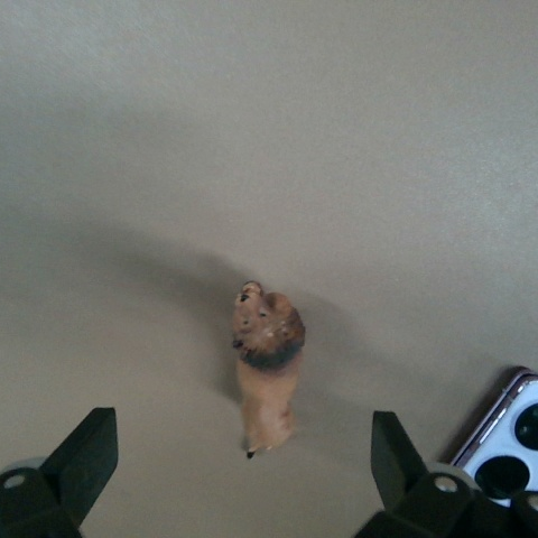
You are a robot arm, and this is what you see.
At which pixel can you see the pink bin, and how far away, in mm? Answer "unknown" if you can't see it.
unknown
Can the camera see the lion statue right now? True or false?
true
